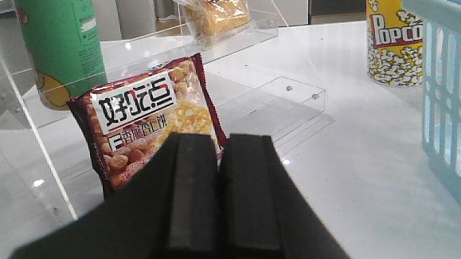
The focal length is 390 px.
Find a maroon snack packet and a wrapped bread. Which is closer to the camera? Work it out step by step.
Maroon snack packet: pixel (153, 119), depth: about 37.1 cm
Wrapped bread: pixel (213, 8), depth: about 48.7 cm
Depths: 37.1 < 48.7
Closer to the camera: maroon snack packet
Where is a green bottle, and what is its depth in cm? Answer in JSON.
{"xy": [52, 11], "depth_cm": 34.1}
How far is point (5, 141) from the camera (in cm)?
53.5
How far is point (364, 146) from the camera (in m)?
0.46
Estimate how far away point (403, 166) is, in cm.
41.6
